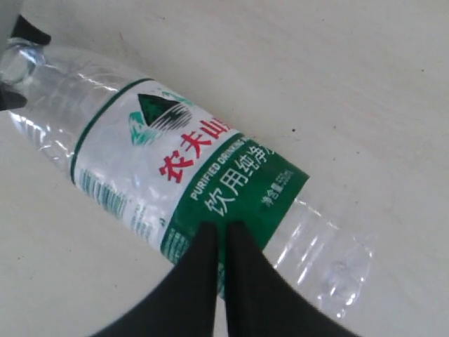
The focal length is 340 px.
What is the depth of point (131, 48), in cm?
20.4
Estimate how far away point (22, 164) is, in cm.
22.7
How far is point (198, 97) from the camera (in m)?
0.20
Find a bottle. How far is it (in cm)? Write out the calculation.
Location: (165, 166)
Endpoints: (142, 237), (214, 117)
Size in pixels = √((214 − 142)² + (237 − 117)²) = 140 px
Real size ≈ 5.6 cm
Distance from the camera = focal length × real size / size in pixels = 340 × 5.6 / 140 = 13.6 cm
